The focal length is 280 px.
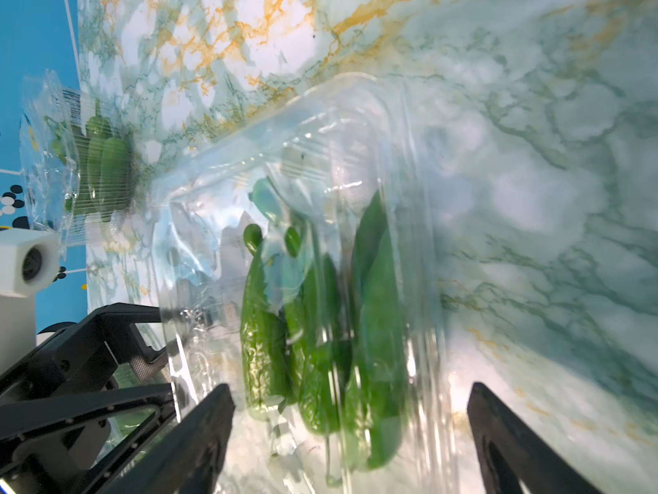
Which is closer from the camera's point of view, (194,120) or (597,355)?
(597,355)

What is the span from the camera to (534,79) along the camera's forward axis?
0.093 m

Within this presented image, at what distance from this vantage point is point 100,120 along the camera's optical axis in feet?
1.074

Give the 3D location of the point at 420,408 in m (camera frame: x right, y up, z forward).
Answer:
(0.043, -0.071, 0.130)

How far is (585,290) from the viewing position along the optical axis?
0.297ft

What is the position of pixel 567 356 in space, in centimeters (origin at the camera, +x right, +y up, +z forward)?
(8.5, -3.7, 9.5)

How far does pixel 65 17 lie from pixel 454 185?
2.137ft

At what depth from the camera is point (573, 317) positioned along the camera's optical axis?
0.306 ft

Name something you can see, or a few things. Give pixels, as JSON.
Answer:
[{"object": "small green peppers", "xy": [372, 321]}]

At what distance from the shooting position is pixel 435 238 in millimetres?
119

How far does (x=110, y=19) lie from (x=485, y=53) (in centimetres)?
40.4

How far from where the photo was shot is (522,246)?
0.100 m

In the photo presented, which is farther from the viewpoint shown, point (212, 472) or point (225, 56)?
point (225, 56)

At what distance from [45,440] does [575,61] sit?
0.273 m

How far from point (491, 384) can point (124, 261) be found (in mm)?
405

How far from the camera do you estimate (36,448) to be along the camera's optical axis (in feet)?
0.470

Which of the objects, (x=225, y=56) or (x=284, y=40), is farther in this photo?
(x=225, y=56)

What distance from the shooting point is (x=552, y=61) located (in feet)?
0.295
